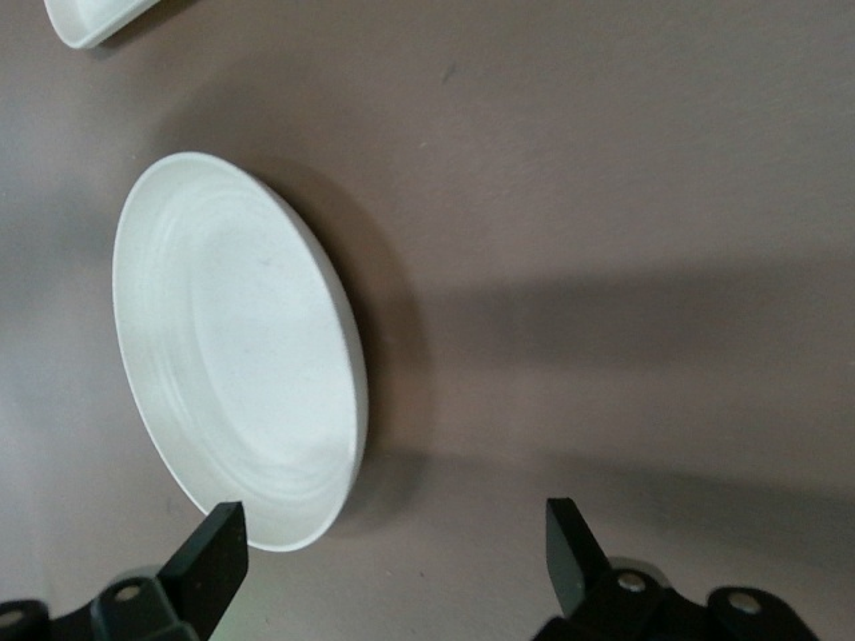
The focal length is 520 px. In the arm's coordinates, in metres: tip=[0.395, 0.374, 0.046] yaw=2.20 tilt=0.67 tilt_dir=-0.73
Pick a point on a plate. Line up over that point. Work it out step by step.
Plate: pixel (242, 350)
Spot straight below the gripper: (482, 447)
Error right in the image ~ -0.147 m
Error up in the image ~ 0.015 m
Image right, in the arm's axes = (cos(yaw), sin(yaw)) = (cos(2.20), sin(2.20)) = (-0.589, 0.808)
Image up, in the arm's axes = (-sin(yaw), cos(yaw)) = (-0.808, -0.589)
Move = error right * image right + error up * image up = -0.147 * (-0.589, 0.808) + 0.015 * (-0.808, -0.589) = (0.074, -0.128) m
Goal = tip + move = (0.395, 0.374) + (0.074, -0.128) = (0.469, 0.246) m
Length of the move = sqrt(0.074**2 + (-0.128)**2) = 0.148 m
Already lined up (within 0.02 m)? 0.148 >= 0.02, so no
